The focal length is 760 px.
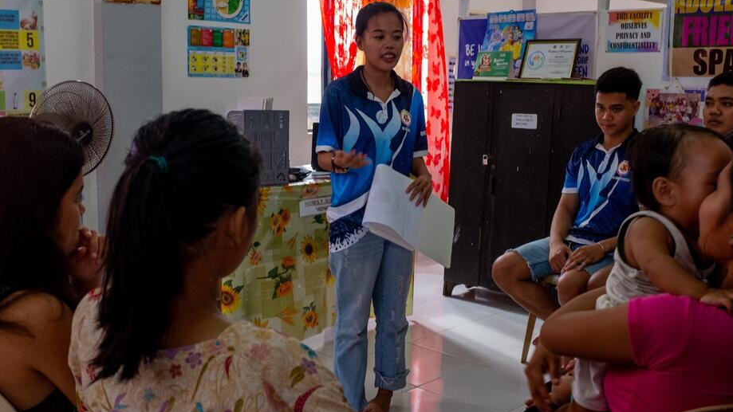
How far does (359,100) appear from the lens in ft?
9.32

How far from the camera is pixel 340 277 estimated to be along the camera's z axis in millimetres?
2925

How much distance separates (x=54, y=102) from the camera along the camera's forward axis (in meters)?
2.52

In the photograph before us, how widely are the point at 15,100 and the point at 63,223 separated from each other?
239 centimetres

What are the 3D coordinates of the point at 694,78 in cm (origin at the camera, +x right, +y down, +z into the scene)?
(164, -64, 383)

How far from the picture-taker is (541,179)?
447 centimetres

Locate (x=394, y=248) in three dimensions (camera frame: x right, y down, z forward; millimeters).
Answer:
(108, 164, 2950)

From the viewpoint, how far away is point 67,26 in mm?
3652

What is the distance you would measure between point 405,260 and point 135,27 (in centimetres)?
189

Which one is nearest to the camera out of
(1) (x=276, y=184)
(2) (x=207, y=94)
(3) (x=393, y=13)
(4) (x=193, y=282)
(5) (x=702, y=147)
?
(4) (x=193, y=282)

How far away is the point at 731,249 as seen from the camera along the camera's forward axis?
117cm

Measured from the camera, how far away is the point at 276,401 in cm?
102

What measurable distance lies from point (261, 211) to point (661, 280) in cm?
227

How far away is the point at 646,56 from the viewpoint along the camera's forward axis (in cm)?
401

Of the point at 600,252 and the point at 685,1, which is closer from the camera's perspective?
the point at 600,252

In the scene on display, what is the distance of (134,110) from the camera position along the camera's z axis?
3814 millimetres

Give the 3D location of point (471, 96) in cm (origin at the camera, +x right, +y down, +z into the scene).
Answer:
(65, -68, 470)

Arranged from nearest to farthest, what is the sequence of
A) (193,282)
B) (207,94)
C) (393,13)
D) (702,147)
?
(193,282)
(702,147)
(393,13)
(207,94)

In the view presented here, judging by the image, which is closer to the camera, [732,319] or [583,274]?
[732,319]

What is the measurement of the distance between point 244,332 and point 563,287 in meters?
2.26

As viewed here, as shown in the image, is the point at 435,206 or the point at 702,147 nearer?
the point at 702,147

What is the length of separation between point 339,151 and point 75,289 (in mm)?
1348

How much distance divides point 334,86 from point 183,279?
1876 mm
